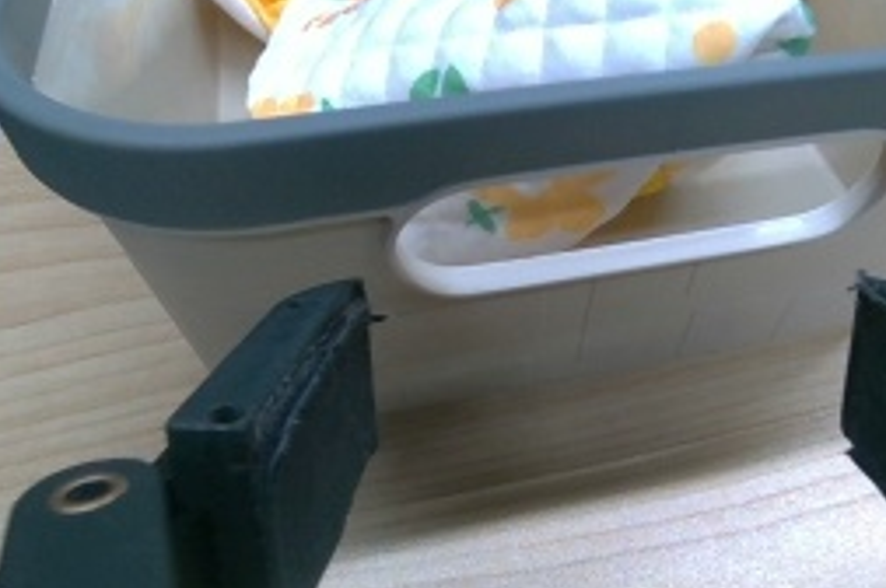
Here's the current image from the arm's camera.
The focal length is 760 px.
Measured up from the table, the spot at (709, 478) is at 0.0 centimeters.
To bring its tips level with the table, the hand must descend 6.1 centimeters.
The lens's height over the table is 15.5 centimeters.
